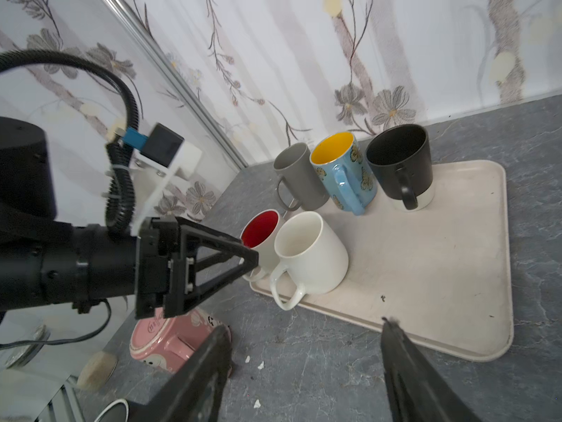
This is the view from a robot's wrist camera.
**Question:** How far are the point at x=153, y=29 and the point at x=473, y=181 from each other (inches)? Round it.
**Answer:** Approx. 35 in.

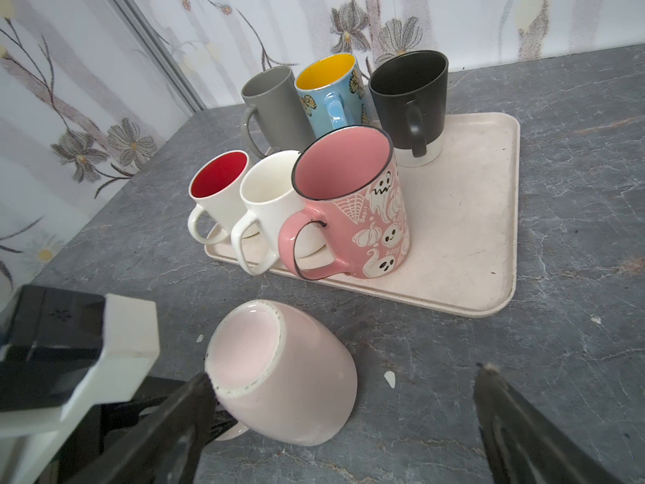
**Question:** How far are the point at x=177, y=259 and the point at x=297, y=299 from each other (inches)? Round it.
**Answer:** Approx. 9 in.

